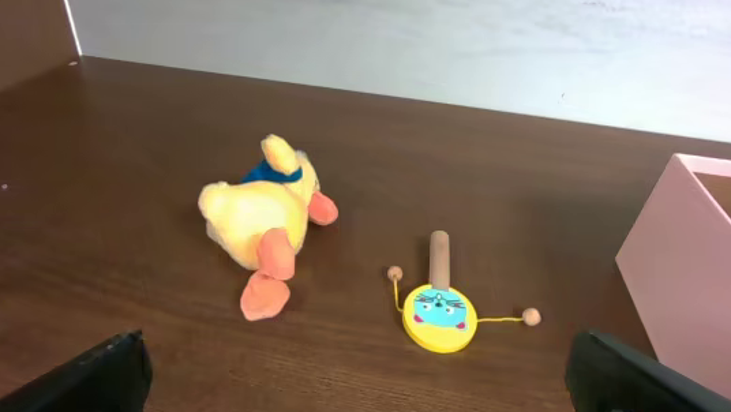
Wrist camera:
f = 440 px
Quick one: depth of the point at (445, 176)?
around 45.9 centimetres
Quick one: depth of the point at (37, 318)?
around 28.5 centimetres
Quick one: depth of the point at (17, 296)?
around 29.7 centimetres
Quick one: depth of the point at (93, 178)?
around 41.3 centimetres
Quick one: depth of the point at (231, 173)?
around 43.4 centimetres
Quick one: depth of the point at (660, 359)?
around 29.3 centimetres
